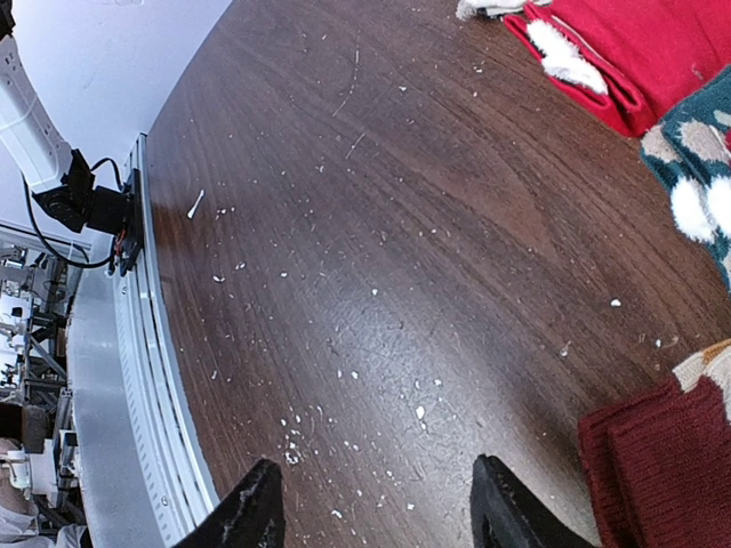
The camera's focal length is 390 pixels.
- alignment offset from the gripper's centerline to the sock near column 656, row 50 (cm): right by 11.4; up by 12.5
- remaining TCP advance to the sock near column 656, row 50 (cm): 7.3
